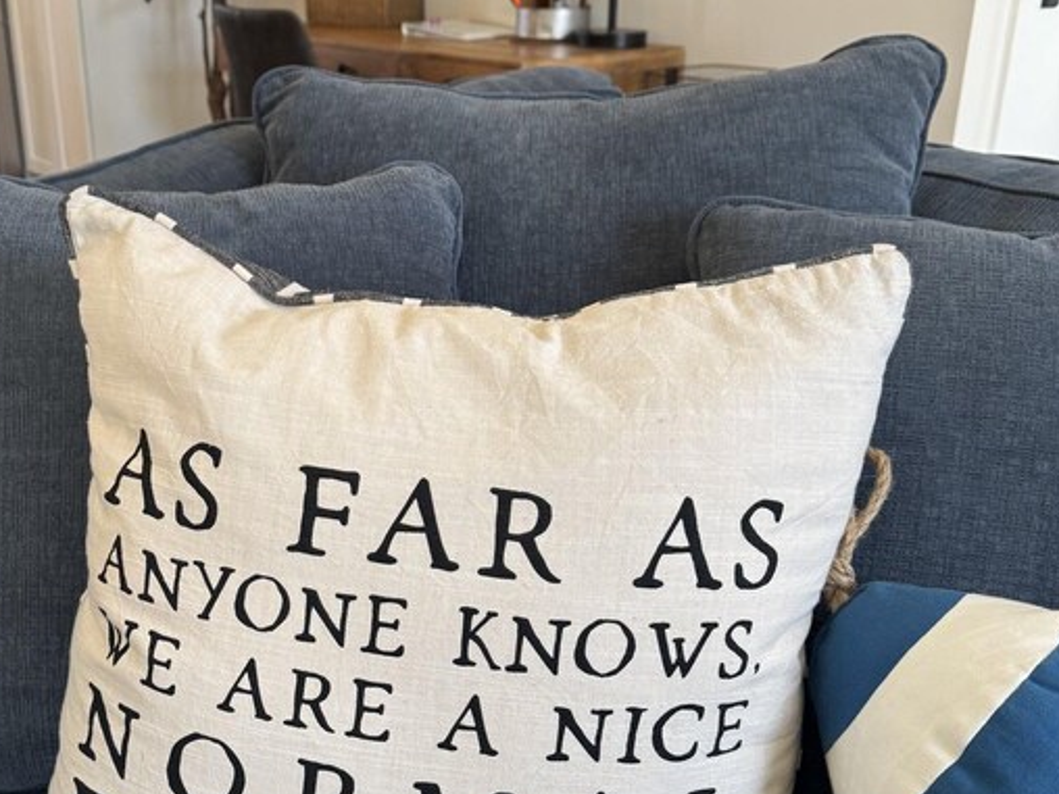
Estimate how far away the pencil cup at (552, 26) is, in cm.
306.2
